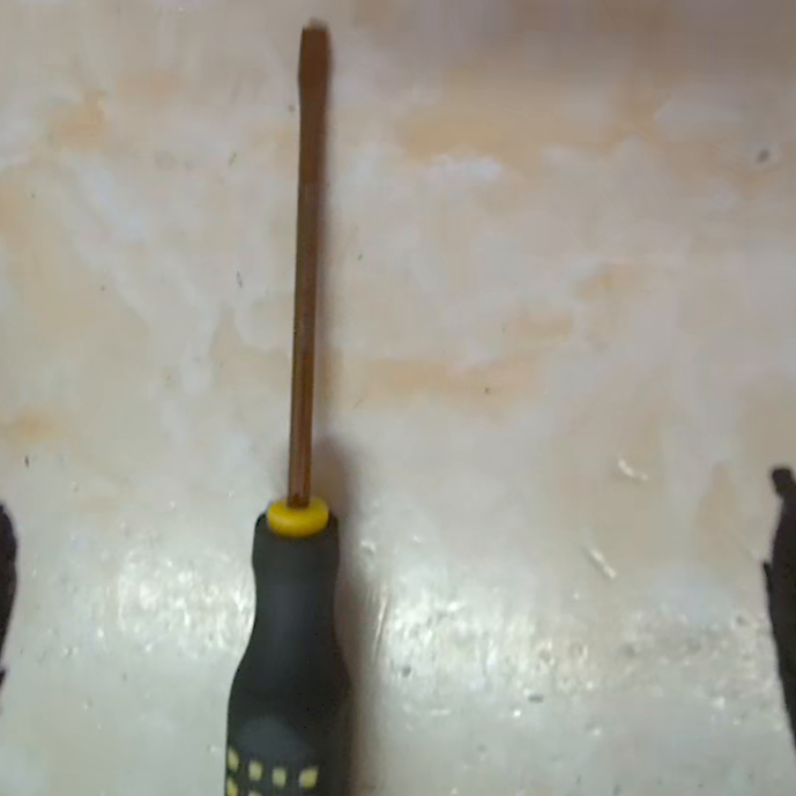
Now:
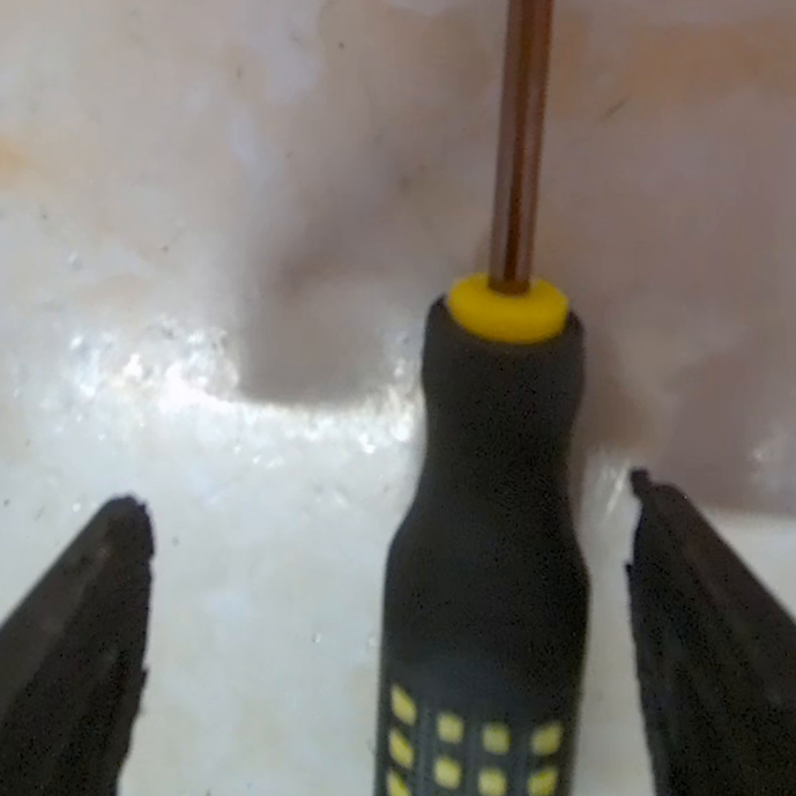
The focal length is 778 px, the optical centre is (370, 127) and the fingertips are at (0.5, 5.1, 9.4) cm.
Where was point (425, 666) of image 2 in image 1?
[244, 731]
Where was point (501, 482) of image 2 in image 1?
[291, 618]
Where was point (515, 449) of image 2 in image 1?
[300, 598]
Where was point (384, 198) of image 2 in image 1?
[243, 450]
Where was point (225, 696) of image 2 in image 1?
[152, 793]
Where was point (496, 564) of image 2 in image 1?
[285, 665]
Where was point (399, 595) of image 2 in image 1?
[235, 692]
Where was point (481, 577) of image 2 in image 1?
[278, 675]
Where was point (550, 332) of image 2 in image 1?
[319, 528]
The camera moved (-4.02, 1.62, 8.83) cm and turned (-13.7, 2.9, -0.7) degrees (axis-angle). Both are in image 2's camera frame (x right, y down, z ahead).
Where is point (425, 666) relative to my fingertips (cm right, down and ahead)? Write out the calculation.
In image 1: (244, 731)
Lens distortion: small
Corrected for the turn = (244, 731) rotated by (13.7, -2.9, 0.7) degrees = (218, 478)
Disparity in x = 218 − 425 = -207 px
Pixels from centre = 218 − 370 = -152 px
Depth = (focal length × move right − pixels from centre × move ahead) / disparity = (778 × (-4.02) − (-152) × 8.83) / (-207) = (-3127.56 − (-1342.16)) / (-207) = -1785.4 / (-207) = 8.6 cm
Right of the camera ≈ 0.6 cm
Down from the camera ≈ 5.6 cm
From the fingertips = (right, down, depth) − fingertips = (0.6, 5.6, 8.6) − (0.5, 5.1, 9.4) = (0.1, 0.5, -0.8) cm
Would closing now pinch that exact spot? yes
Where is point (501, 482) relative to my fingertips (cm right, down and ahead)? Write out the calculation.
In image 1: (291, 618)
Lens distortion: small
Corrected for the turn = (291, 618) rotated by (13.7, -2.9, 0.7) degrees = (257, 389)
Disparity in x = 257 − 501 = -244 px
Pixels from centre = 257 − 370 = -113 px
Depth = (focal length × move right − pixels from centre × move ahead) / disparity = (778 × (-4.02) − (-113) × 8.83) / (-244) = (-3127.56 − (-997.79)) / (-244) = -2129.77 / (-244) = 8.7 cm
Right of the camera ≈ 1.5 cm
Down from the camera ≈ 3.7 cm
From the fingertips = (right, down, depth) − fingertips = (1.5, 3.7, 8.7) − (0.5, 5.1, 9.4) = (1.0, -1.4, -0.7) cm
Would closing now pinch that exact spot? maybe
